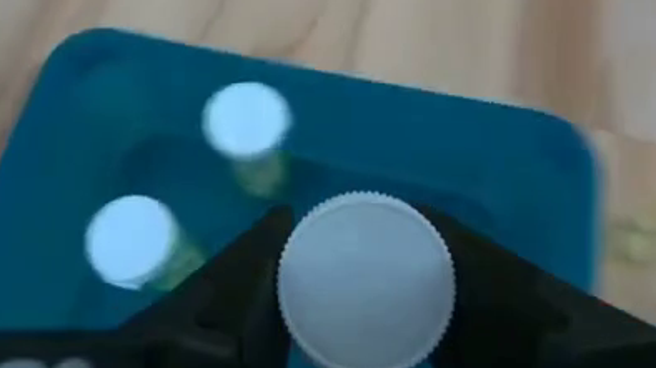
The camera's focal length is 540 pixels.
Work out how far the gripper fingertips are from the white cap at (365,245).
Close to 2.9 cm.

